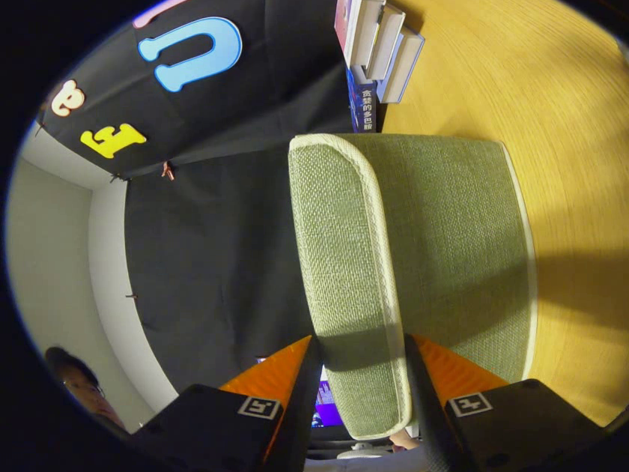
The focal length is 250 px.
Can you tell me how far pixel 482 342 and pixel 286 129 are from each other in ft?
3.770

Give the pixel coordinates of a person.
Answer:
[78, 385]

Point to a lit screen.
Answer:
(327, 413)

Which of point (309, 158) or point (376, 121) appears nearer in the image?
point (309, 158)

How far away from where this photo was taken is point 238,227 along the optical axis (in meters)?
1.100

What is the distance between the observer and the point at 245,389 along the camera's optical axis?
0.296ft

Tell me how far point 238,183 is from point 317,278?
42.35 inches

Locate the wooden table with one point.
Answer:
(570, 112)

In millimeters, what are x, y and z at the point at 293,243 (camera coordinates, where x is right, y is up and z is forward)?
(-94, -39, 1069)

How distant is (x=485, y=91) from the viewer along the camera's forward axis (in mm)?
152

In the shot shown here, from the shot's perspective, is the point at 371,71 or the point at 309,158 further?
the point at 371,71

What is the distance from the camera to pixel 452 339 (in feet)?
0.472

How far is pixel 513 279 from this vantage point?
0.476ft

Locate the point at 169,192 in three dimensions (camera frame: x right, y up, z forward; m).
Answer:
(-0.797, 0.265, 1.144)

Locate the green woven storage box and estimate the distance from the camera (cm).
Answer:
(456,238), 15.1 cm

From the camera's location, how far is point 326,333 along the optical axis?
0.145 meters

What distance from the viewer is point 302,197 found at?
152mm

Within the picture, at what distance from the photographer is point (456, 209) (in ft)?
0.502

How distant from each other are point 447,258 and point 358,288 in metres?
0.067

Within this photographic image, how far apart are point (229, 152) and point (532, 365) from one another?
130.9 cm

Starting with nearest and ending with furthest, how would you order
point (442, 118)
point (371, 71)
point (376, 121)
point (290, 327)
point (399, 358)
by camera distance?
point (399, 358), point (442, 118), point (371, 71), point (376, 121), point (290, 327)
